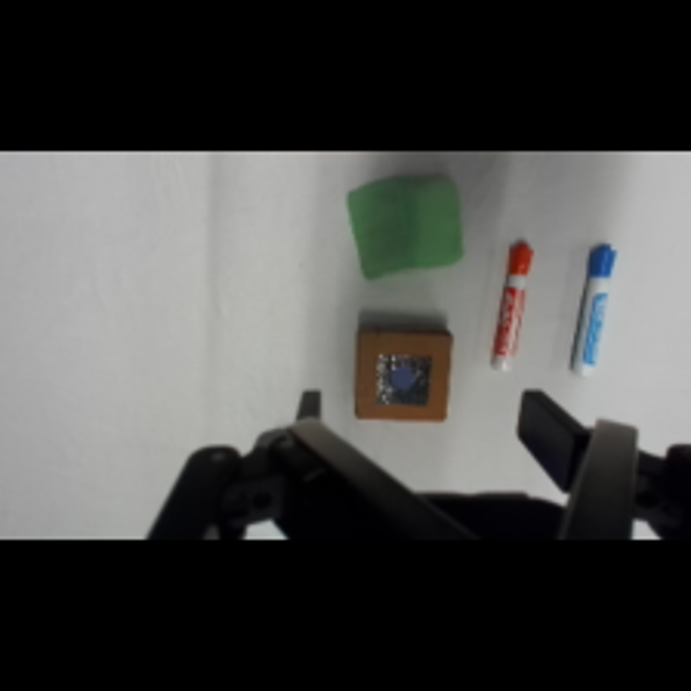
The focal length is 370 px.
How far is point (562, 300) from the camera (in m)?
0.378
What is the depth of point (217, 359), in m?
0.411
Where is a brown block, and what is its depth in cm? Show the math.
Position in the image: (377, 350)
Edge pixels: (359, 372), (449, 376)
Size in the image = sqrt((449 - 359)^2 + (376 - 372)^2) = 90 px
Real size: about 8.8 cm
Distance from the camera = focal length * real size / size in the image = 370 * 8.8 / 90 = 36.2 cm
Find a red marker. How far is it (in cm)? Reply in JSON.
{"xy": [522, 254], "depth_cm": 36.1}
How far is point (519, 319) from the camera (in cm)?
37.5
